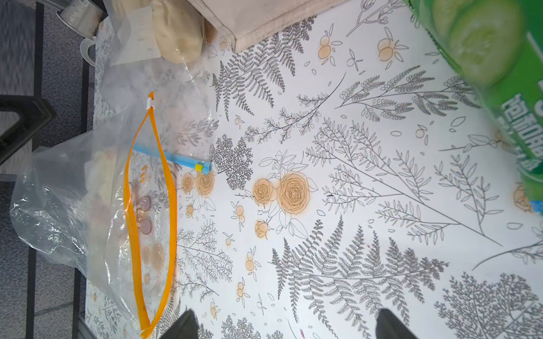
(1) Estimate, in the real 3D scene, the distance from the point at column 217, row 229 to the point at column 368, row 318. Report lengths in metres.
Solution: about 0.199m
(2) Estimate, in the real 3D scene, the distance from the point at column 441, row 272 to the point at column 302, row 133. Report lengths in metres.
Solution: about 0.159m
(3) Estimate, in the real 3D scene, the distance from the point at column 4, row 279 to the point at column 488, row 168. Report lengths in metres.
Solution: about 0.866m
(4) please estimate depth for the point at column 368, row 318
Report lengths in metres.
Solution: about 0.186m
(5) which one closer to camera, the point at column 488, row 168 or the point at column 4, row 279?
Solution: the point at column 488, row 168
(6) Measured from the camera, is the point at column 302, row 133 farther than the point at column 441, row 272? Return a boolean.
Solution: true
(7) Which one is farther, camera-wise: the point at column 217, row 229 or the point at column 188, row 324?
Solution: the point at column 217, row 229
